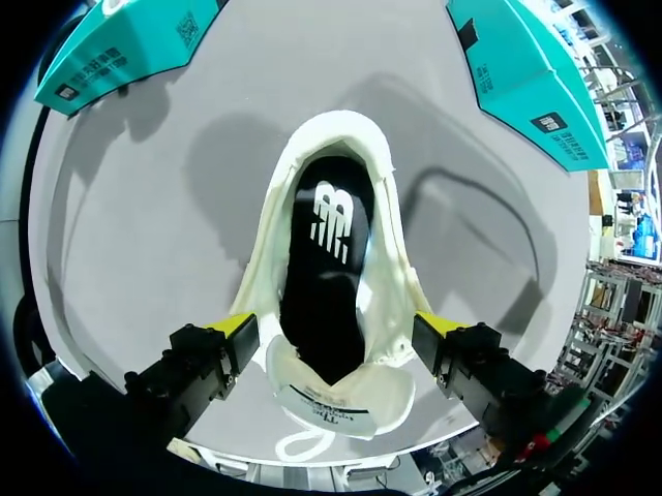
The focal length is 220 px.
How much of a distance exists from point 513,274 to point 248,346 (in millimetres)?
354

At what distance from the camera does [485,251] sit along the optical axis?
23.8cm

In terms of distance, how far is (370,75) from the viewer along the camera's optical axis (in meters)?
0.200

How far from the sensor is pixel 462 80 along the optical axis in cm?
21.7

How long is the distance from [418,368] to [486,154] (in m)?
0.300

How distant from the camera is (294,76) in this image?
0.189 metres

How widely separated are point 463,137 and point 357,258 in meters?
0.211

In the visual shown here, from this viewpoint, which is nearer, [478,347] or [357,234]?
[478,347]

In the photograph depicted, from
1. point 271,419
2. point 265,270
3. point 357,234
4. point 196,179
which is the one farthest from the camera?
point 271,419

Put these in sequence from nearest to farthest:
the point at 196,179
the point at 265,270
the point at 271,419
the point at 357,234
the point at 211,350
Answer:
1. the point at 211,350
2. the point at 265,270
3. the point at 357,234
4. the point at 196,179
5. the point at 271,419

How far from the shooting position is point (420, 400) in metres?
0.246

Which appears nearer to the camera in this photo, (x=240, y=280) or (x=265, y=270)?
(x=265, y=270)

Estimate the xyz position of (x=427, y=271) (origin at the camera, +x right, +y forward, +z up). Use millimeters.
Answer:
(102, 226, -37)

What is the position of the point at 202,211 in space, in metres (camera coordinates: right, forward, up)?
(-0.133, 0.188, 0.027)

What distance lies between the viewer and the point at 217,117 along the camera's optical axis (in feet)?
0.596

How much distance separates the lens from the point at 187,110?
17.4 cm

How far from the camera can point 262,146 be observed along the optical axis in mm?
192

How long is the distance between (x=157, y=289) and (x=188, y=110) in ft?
0.681

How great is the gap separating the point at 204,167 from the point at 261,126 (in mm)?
71

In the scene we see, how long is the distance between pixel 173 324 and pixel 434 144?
1.212 ft

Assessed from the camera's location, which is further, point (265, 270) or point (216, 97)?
point (216, 97)

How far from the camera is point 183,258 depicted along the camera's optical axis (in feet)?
0.618

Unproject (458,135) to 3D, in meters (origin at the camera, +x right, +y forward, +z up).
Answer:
(0.153, 0.221, 0.127)
